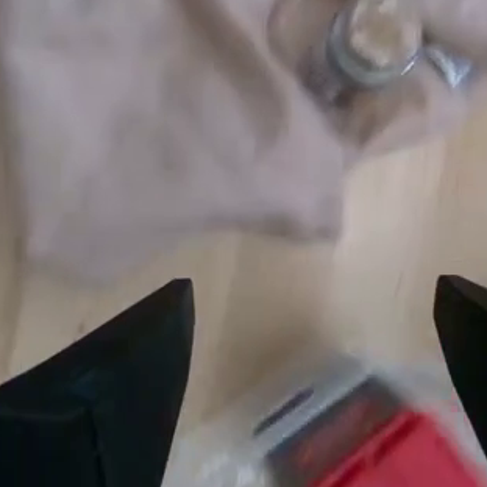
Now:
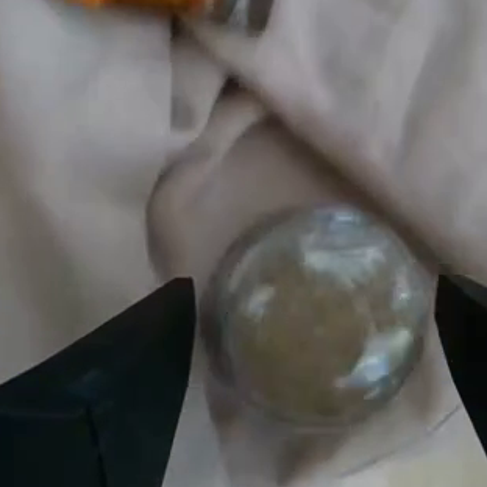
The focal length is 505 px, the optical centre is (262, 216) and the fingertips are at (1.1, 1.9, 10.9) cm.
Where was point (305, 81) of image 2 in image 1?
out of view
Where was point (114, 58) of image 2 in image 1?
out of view
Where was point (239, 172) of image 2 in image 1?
[310, 2]
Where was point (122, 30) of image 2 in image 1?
out of view
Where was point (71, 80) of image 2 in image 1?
out of view
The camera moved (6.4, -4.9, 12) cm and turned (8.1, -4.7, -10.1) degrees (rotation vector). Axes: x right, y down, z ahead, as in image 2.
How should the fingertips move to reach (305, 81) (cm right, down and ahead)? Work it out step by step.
In image 1: out of view, so can't triangulate
Estimated depth ≈ 12.3 cm
Right of the camera = (x - centre x) · depth / focal length = (305 - 262) · 12.3 / 505 = 1.0 cm
Down from the camera = (y - centre y) · depth / focal length = (81 - 216) · 12.3 / 505 = -3.3 cm
Offset = (right, down, depth) - fingertips = (1.0, -3.3, 12.3) - (1.1, 1.9, 10.9) = (-0.1, -5.2, 1.4) cm
Would closing now pinch that exact spot? no
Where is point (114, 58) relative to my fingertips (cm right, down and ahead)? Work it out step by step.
In image 1: out of view, so can't triangulate
Estimated depth ≈ 12.6 cm
Right of the camera = (x - centre x) · depth / focal length = (114 - 262) · 12.6 / 505 = -3.7 cm
Down from the camera = (y - centre y) · depth / focal length = (58 - 216) · 12.6 / 505 = -3.9 cm
Offset = (right, down, depth) - fingertips = (-3.7, -3.9, 12.6) - (1.1, 1.9, 10.9) = (-4.8, -5.8, 1.7) cm
Would closing now pinch that exact spot? no
